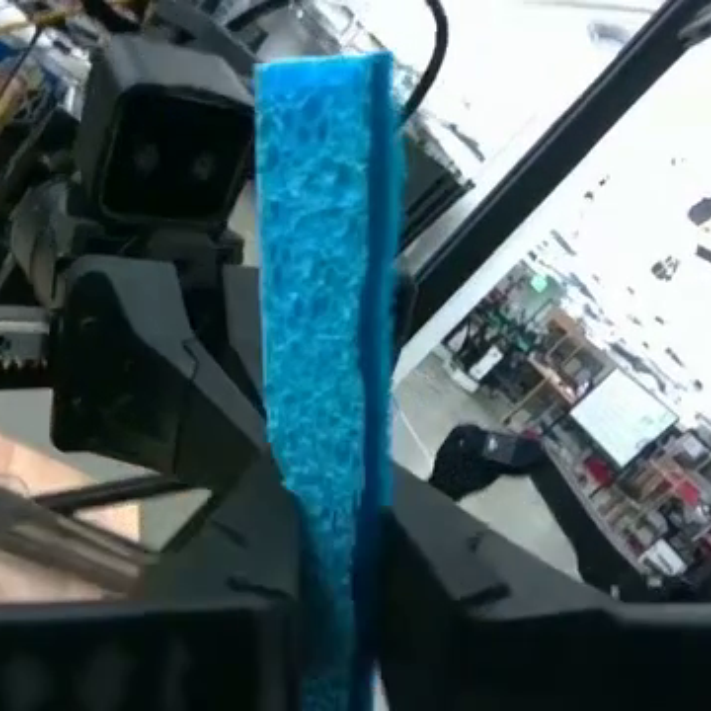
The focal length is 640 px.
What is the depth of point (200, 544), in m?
0.07
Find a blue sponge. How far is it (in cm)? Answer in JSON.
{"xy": [330, 147], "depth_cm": 7.4}
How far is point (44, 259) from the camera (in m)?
0.23
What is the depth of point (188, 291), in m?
0.21
